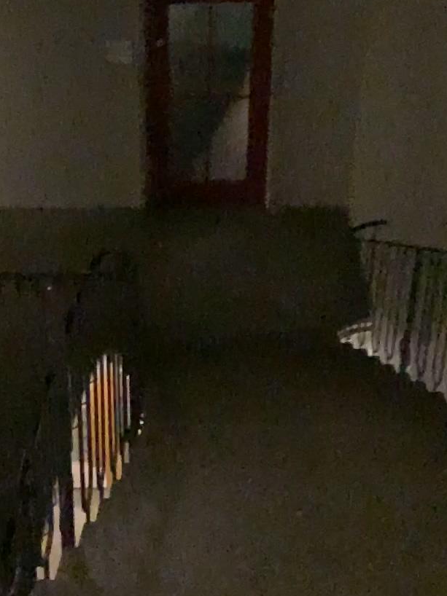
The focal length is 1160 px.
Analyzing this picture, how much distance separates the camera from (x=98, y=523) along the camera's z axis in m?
3.48

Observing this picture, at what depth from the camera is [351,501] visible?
3.95m

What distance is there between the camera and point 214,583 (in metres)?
2.93

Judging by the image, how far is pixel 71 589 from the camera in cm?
279

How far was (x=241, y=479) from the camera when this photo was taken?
166 inches
